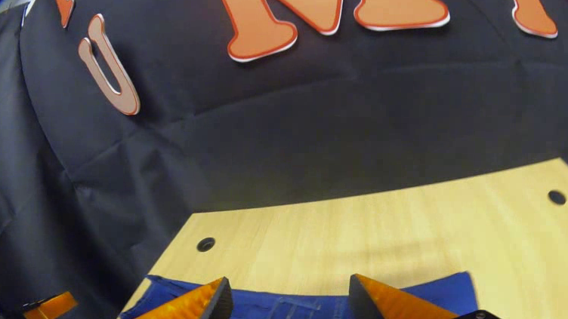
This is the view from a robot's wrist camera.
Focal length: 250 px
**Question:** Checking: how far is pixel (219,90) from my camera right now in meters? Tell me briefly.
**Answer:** Measured from the camera, pixel (219,90) is 0.425m away.

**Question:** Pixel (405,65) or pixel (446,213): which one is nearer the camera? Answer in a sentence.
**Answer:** In this photo, of pixel (405,65) and pixel (446,213), the one closer to the camera is pixel (405,65).

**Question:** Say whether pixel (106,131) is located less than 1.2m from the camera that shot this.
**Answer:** yep

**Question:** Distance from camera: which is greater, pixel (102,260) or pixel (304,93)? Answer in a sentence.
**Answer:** In this photo, of pixel (102,260) and pixel (304,93), the more distant one is pixel (102,260).

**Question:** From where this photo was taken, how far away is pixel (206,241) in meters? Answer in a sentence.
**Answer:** The distance from the camera to pixel (206,241) comes out to 0.578m.

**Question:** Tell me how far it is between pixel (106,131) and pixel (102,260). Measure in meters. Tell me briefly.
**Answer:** Pixel (106,131) and pixel (102,260) sit about 0.528m from each other.

